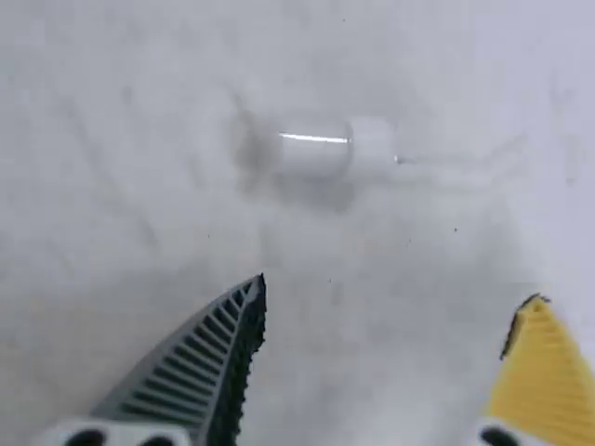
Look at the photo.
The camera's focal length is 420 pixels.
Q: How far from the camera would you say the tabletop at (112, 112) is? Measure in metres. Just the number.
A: 0.128
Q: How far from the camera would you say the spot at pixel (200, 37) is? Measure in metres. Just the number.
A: 0.143
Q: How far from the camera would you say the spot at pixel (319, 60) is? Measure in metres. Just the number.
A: 0.164
